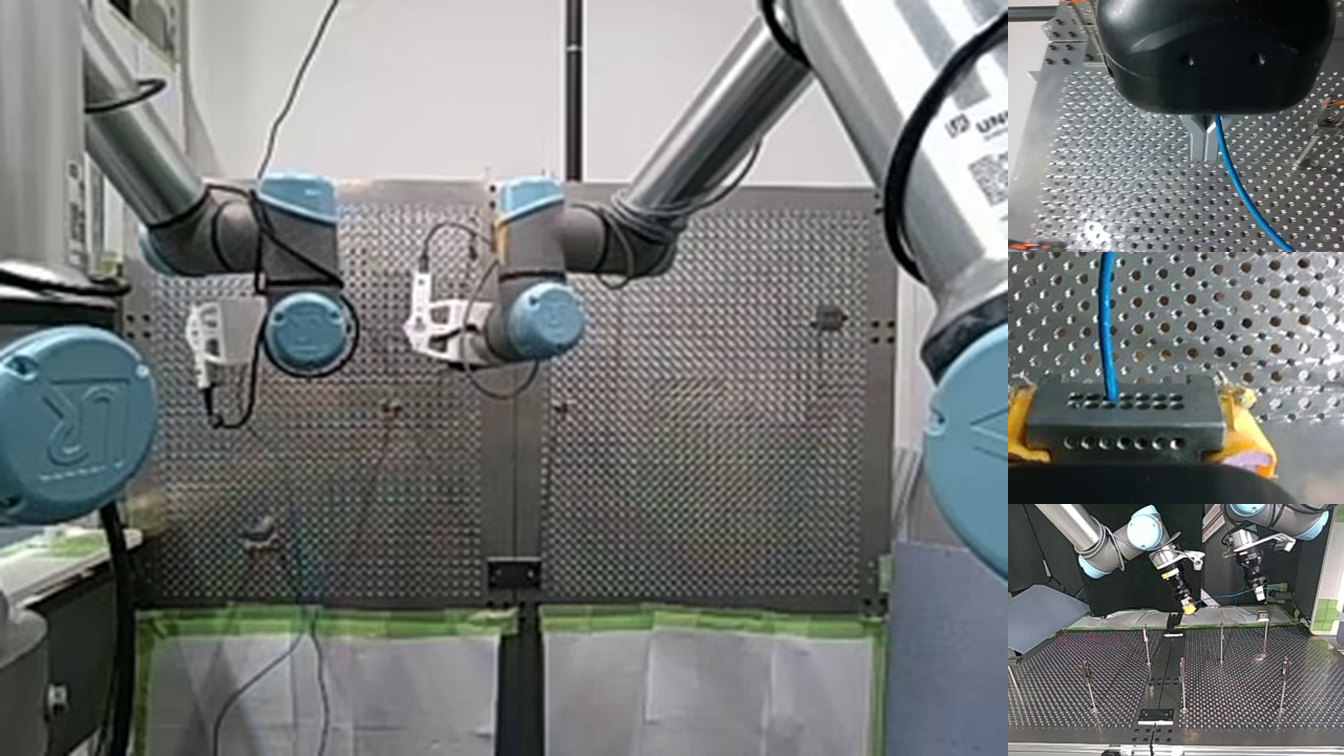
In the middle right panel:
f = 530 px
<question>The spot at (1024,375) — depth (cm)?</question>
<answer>40 centimeters</answer>
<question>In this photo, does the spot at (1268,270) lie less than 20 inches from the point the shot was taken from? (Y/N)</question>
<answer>Y</answer>
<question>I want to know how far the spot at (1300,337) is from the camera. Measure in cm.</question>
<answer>40 centimeters</answer>
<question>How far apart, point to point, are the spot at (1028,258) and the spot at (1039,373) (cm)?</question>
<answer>9 centimeters</answer>
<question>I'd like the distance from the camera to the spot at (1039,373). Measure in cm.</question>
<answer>40 centimeters</answer>
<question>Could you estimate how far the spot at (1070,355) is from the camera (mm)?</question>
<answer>401 millimeters</answer>
